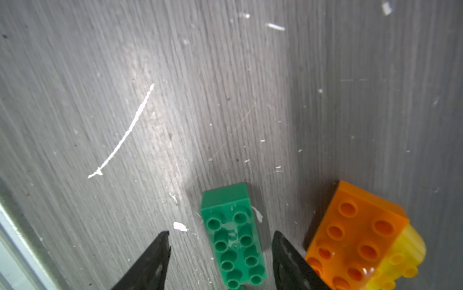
- to point at the yellow rounded-top plastic brick located at (405, 254) how must the gripper move in left right and up down
I need it in cm. Use a full sentence.
- The planar move that aligns the end effector with the yellow rounded-top plastic brick located at (405, 254) is 11.8 cm to the right and 1.7 cm down.
- What is the depth gap between the gripper fingertips and the small green brick located at (227, 214), along the approach direction only in cm? Use a full sentence.
- Along the tool axis, the small green brick located at (227, 214) sits beyond the tool tip by 0.8 cm.
- Looking at the image, how far left or right of the fingertips is the small green brick located at (227, 214) in cm? Use a full sentence.
- In the left-right direction, the small green brick located at (227, 214) is displaced from the claw by 0.2 cm to the right.
- Which way is the orange two-by-four plastic brick located at (362, 225) from the hand, and how far along each of the hand's axes in cm? Use a full sentence.
- Getting the fingertips onto the orange two-by-four plastic brick located at (362, 225) requires moving 7.8 cm to the right, 1.1 cm up and 0.1 cm forward.
